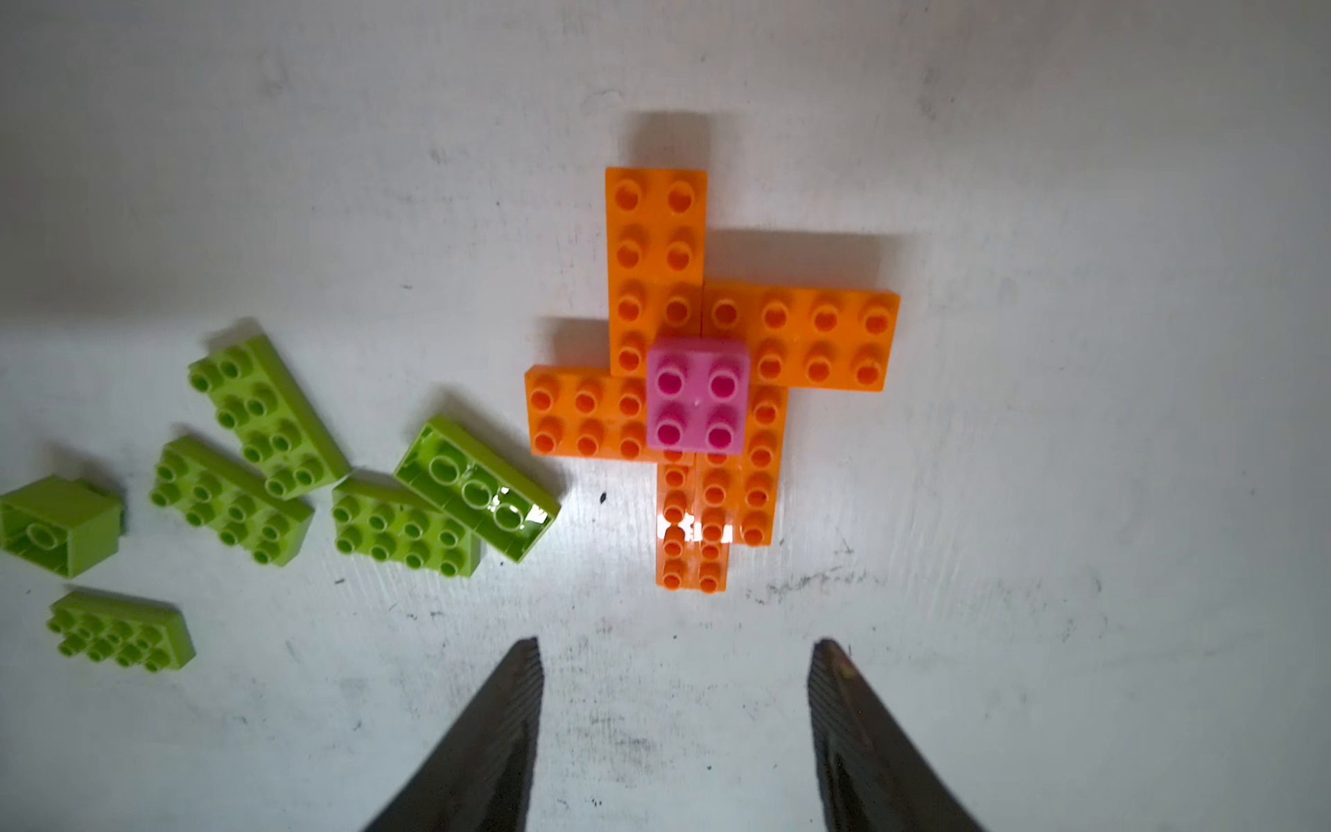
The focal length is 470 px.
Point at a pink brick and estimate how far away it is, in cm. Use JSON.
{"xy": [698, 407], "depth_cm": 14.8}
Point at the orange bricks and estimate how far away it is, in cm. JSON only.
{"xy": [656, 252], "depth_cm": 14.8}
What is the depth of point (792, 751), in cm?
25.7
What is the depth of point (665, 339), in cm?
15.2
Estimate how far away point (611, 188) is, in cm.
14.3
